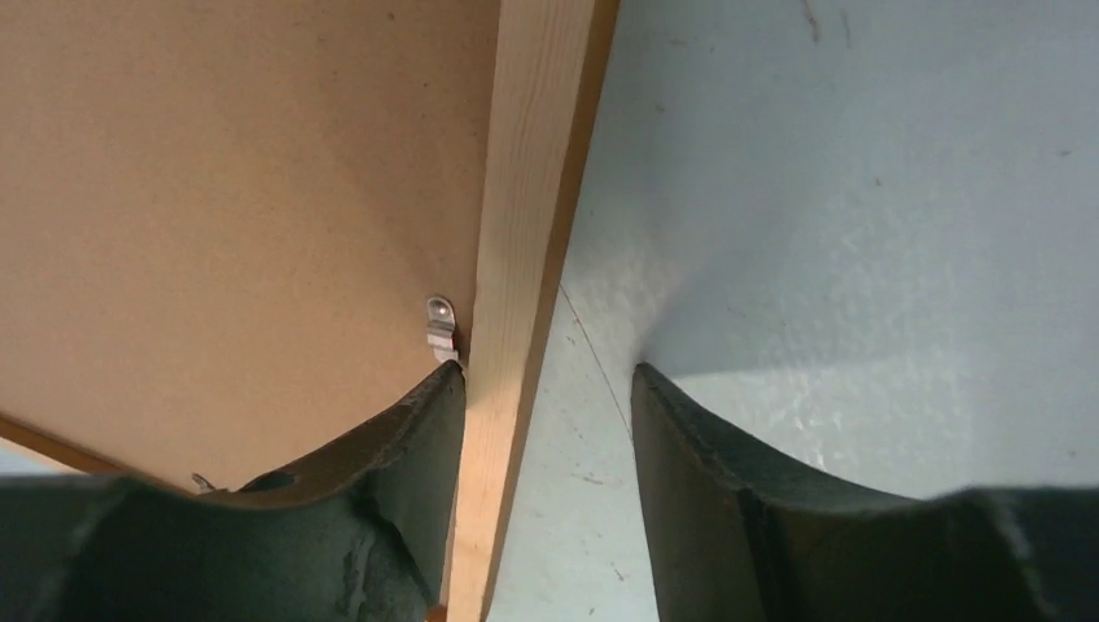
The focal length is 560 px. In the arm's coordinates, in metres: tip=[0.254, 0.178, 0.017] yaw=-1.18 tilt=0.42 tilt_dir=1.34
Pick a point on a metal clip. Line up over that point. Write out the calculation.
Metal clip: at (442, 324)
Going straight down, the gripper lands at: (558, 354)
Offset right in the image ≈ -0.032 m
Offset up in the image ≈ 0.006 m
Image right, in the arm's axes = (cos(yaw), sin(yaw)) = (cos(-1.18), sin(-1.18)) = (0.381, -0.925)
Image up, in the arm's axes = (-sin(yaw), cos(yaw)) = (0.925, 0.381)
Move = offset right × image right + offset up × image up = -0.032 × (0.381, -0.925) + 0.006 × (0.925, 0.381) = (-0.007, 0.032) m
New position = tip + move = (0.254, 0.178) + (-0.007, 0.032) = (0.247, 0.210) m
Distance to move = √((-0.007)² + 0.032²) = 0.033 m
Already lined up (within 0.02 m)? 0.033 ≥ 0.02, so no
